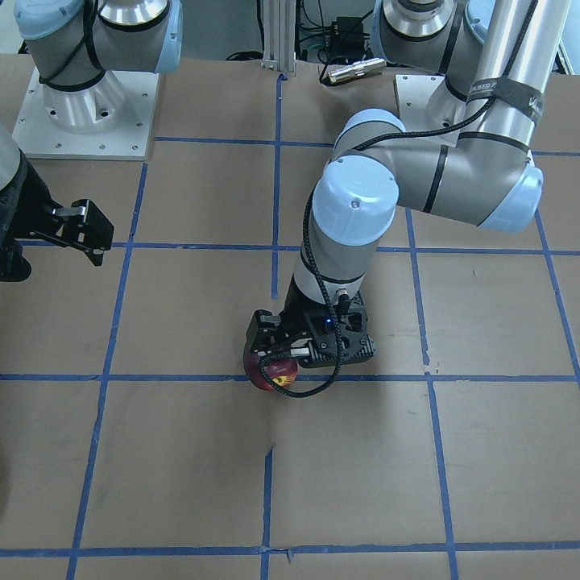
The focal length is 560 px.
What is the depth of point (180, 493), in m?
0.764
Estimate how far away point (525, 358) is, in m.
0.893
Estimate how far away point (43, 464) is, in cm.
77.3
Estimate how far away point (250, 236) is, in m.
0.984
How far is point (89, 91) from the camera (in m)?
1.005
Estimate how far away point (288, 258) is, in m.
0.959
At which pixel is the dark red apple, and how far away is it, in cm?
(280, 372), 79.5 cm
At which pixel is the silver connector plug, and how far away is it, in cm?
(359, 68), 118.3 cm
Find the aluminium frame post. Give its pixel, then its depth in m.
(279, 15), 1.088 m
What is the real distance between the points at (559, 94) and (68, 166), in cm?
101.4
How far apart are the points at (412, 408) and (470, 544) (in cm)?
19.7
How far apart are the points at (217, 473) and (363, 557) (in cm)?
22.6
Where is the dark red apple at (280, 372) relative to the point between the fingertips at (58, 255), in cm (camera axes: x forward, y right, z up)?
16.1, 24.0, -15.4
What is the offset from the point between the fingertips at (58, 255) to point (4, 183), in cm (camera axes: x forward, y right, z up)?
-17.3, 3.6, 4.8
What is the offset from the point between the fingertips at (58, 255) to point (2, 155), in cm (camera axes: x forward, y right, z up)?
-18.7, 4.2, 6.7
